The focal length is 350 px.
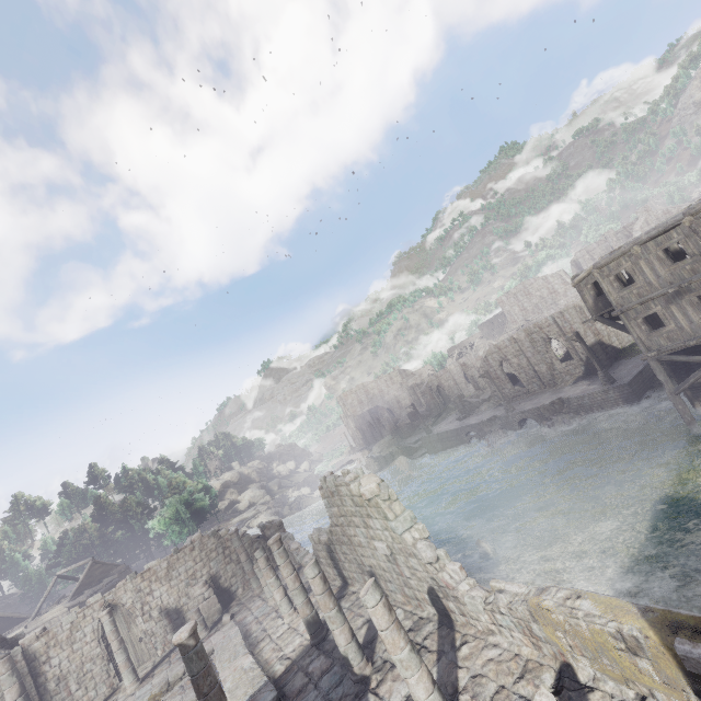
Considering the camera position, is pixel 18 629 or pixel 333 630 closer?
pixel 333 630

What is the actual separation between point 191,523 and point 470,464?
43889 mm

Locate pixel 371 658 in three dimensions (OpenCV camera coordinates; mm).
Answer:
(643, 9278, 10547)

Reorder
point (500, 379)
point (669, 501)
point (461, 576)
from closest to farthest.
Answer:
point (461, 576), point (669, 501), point (500, 379)

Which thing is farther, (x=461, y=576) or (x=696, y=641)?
(x=461, y=576)

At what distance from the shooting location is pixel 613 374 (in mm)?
29375

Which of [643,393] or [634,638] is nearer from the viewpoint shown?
[634,638]

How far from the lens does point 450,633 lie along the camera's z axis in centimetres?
987

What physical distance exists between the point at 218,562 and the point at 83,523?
51.7 metres

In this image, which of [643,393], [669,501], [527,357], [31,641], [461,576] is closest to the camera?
[461,576]

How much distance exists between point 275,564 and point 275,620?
8357mm

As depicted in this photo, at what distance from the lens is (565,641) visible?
720 cm

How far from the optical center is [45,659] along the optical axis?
18328 mm

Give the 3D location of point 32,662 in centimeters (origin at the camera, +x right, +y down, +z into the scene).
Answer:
(-1644, 1610, 1811)

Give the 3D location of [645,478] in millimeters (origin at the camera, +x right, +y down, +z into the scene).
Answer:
(14909, 6445, 17703)

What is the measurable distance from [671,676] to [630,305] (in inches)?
738

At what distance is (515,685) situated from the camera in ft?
24.7

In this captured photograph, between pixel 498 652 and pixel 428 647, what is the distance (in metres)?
2.16

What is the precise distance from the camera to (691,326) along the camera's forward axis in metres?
17.6

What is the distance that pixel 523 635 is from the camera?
820 cm

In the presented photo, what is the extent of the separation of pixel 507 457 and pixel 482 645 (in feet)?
78.0

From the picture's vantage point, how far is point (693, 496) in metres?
14.8

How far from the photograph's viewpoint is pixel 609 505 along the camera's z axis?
1728 centimetres
